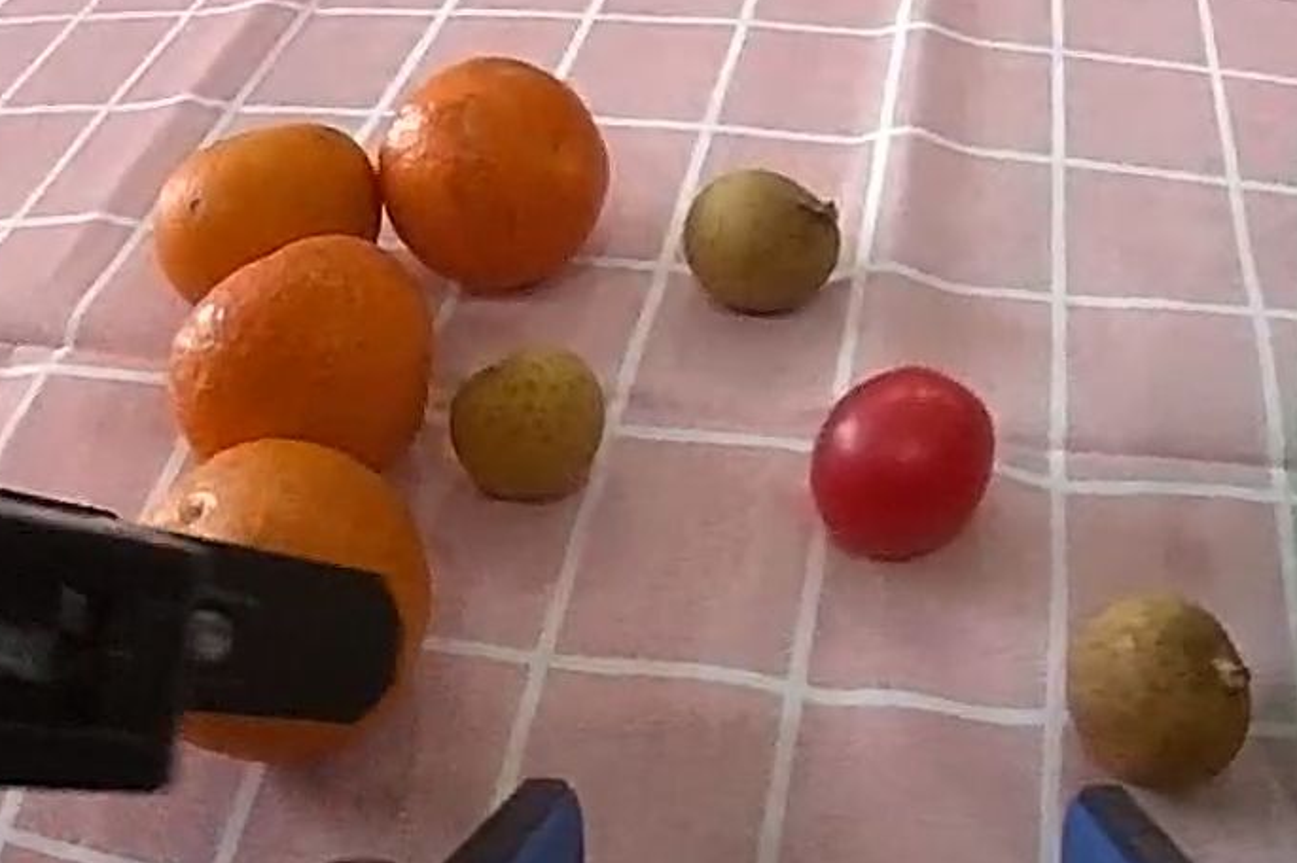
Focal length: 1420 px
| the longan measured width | 0.025 m. |
